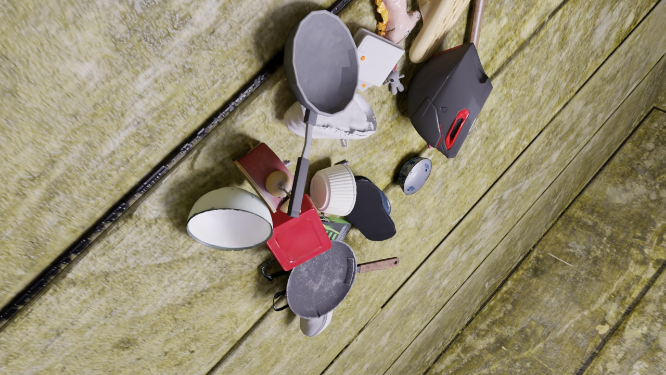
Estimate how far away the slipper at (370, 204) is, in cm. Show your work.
Edges: (355, 176), (391, 237)
Physical span parallel to the image plane: about 18.0 cm
Apparent span = sqrt((391 - 355)^2 + (237 - 176)^2) = 71 px
Focal length: about 480 px
Distance from the camera = focal length * physical span / apparent span = 480 * 18.0 / 71 = 121.7 cm
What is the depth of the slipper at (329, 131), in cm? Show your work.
Edges: (286, 127), (374, 114)
Physical span parallel to the image plane: about 17.7 cm
Apparent span = sqrt((374 - 286)^2 + (127 - 114)^2) = 89 px
Distance from the camera = focal length * physical span / apparent span = 480 * 17.7 / 89 = 95.5 cm
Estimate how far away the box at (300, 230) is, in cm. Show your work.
Edges: (268, 248), (320, 219)
Physical span parallel to the image plane: about 12.7 cm
Apparent span = sqrt((320 - 268)^2 + (248 - 219)^2) = 60 px
Distance from the camera = focal length * physical span / apparent span = 480 * 12.7 / 60 = 101.6 cm
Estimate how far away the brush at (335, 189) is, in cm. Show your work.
Edges: (338, 163), (338, 216)
Physical span parallel to the image plane: about 12.4 cm
Apparent span = 216 - 163 = 53 px
Distance from the camera = focal length * physical span / apparent span = 480 * 12.4 / 53 = 112.3 cm
